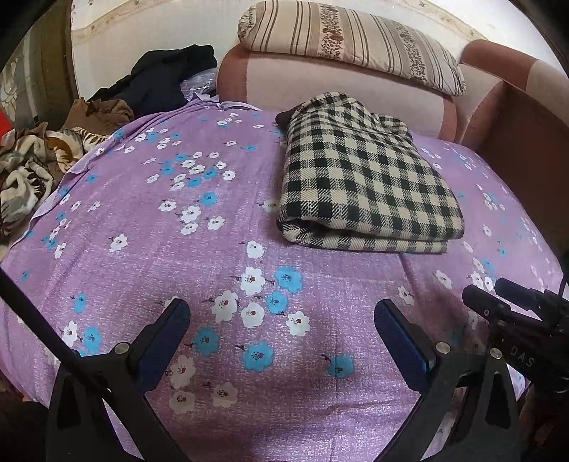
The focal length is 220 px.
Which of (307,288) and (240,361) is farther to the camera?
(307,288)

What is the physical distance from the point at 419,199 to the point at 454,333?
0.498ft

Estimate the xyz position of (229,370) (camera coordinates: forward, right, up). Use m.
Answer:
(0.125, -0.036, -0.091)

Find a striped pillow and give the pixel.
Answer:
(351, 42)

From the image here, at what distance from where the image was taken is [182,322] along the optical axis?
0.305ft

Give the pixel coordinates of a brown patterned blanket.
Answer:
(25, 170)

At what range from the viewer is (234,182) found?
0.270 meters

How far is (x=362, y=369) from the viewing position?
0.425ft

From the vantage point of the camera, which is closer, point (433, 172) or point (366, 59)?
point (433, 172)

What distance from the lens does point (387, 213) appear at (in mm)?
195

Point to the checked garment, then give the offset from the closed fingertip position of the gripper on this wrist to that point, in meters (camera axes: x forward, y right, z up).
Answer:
(359, 177), offset (0.080, 0.080, 0.096)

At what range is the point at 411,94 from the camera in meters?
0.470

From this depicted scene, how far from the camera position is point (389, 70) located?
426 mm

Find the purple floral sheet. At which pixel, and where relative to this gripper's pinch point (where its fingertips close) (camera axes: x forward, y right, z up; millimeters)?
(160,220), offset (89, -139, 53)

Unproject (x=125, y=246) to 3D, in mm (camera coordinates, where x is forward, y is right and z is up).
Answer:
(190, -168, -10)

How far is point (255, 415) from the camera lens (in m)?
0.104

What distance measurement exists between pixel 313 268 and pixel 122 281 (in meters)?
0.182

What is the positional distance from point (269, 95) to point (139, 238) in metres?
0.512

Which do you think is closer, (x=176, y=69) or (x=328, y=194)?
(x=328, y=194)

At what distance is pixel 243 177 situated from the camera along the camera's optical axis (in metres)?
0.276

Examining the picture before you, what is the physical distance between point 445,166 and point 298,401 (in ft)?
1.689
